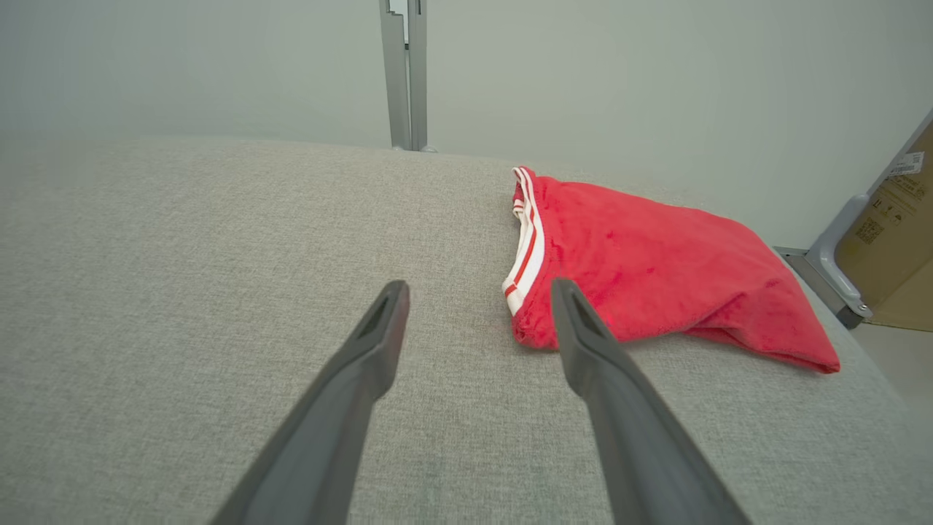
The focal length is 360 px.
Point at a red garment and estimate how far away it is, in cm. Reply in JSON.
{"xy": [675, 272], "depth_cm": 22.2}
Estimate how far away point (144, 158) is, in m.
0.34
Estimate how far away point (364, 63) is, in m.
0.60
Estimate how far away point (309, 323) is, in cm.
19.9
